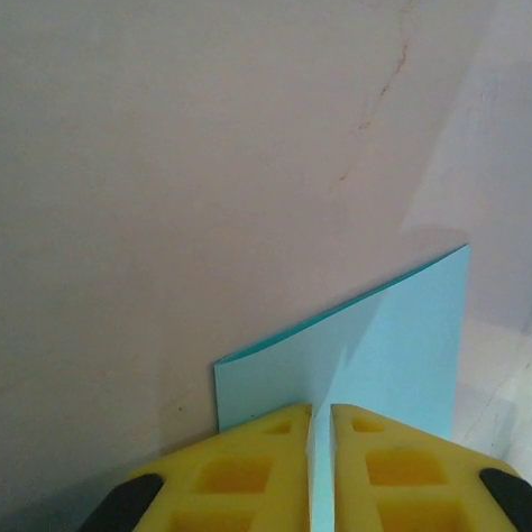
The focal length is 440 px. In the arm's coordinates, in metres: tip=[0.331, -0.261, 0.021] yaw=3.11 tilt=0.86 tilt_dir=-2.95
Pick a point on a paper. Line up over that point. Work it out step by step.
Paper: pixel (377, 352)
Going straight down, the gripper lands at: (303, 417)
Offset right in the picture: about 0.028 m
Offset up in the picture: about 0.005 m
Picture right, in the arm's axes = (cos(yaw), sin(yaw)) = (cos(3.11), sin(3.11)) = (-1.000, 0.032)
Picture up, in the arm's axes = (-sin(yaw), cos(yaw)) = (-0.032, -1.000)
Move = offset right * picture right + offset up * picture up = 0.028 * (-1.000, 0.032) + 0.005 * (-0.032, -1.000) = (-0.028, -0.004) m
Target = tip + move = (0.331, -0.261) + (-0.028, -0.004) = (0.303, -0.265) m
Length of the move = sqrt((-0.028)^2 + (-0.004)^2) = 0.028 m
Already lined up (within 0.02 m)? 0.028 >= 0.02, so no
